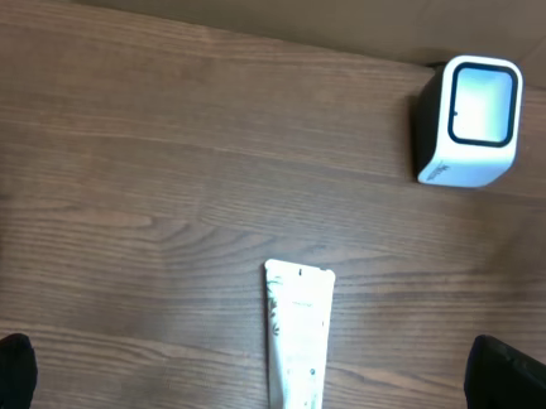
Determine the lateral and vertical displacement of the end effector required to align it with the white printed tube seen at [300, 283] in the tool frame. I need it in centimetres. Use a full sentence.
It's 5.6cm to the right and 17.7cm down in the gripper's frame.
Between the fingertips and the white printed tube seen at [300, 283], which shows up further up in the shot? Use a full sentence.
The white printed tube seen at [300, 283] is further up in the shot.
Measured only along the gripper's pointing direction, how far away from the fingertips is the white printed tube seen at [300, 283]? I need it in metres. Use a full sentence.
The white printed tube seen at [300, 283] lies ahead of the gripper tips, along the gripper axis, by 0.275m.
